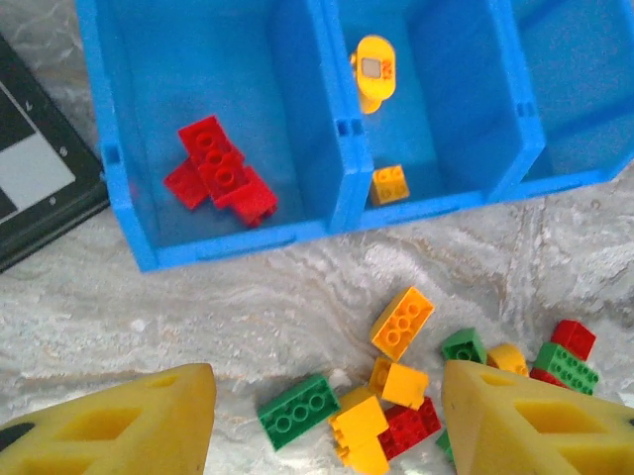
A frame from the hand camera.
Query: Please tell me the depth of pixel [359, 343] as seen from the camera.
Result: 365 mm
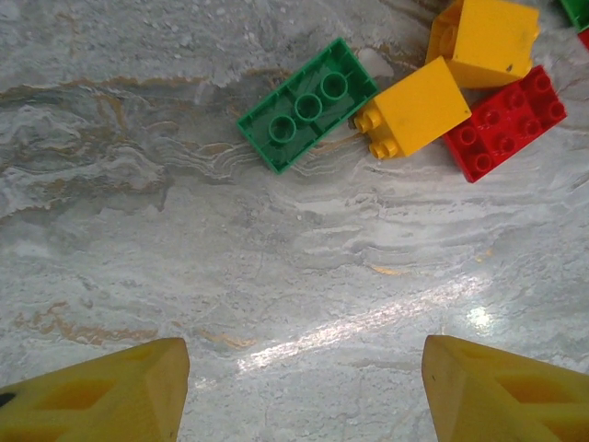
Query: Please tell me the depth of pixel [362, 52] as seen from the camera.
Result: 192 mm
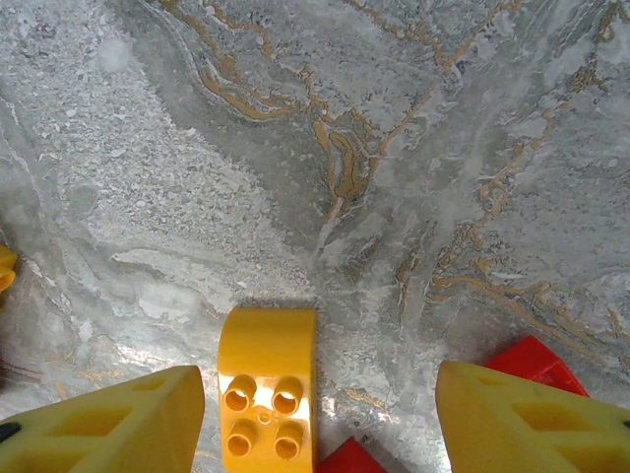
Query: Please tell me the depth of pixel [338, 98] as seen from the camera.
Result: 131 mm
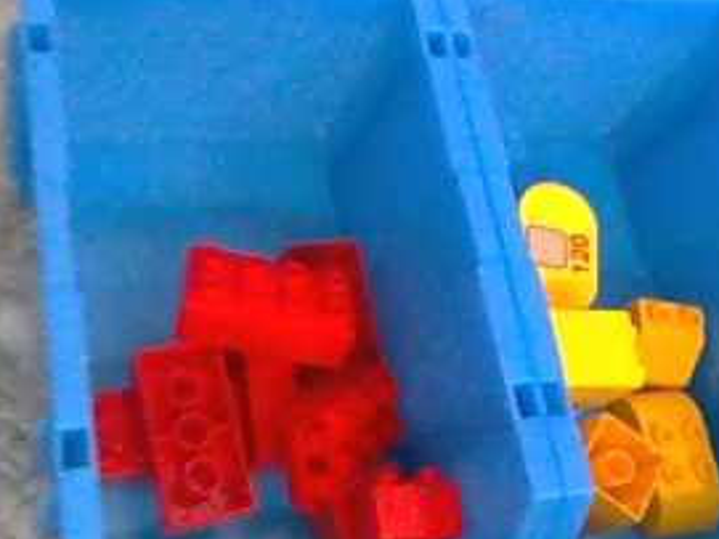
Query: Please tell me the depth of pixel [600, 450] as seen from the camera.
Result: 432 mm
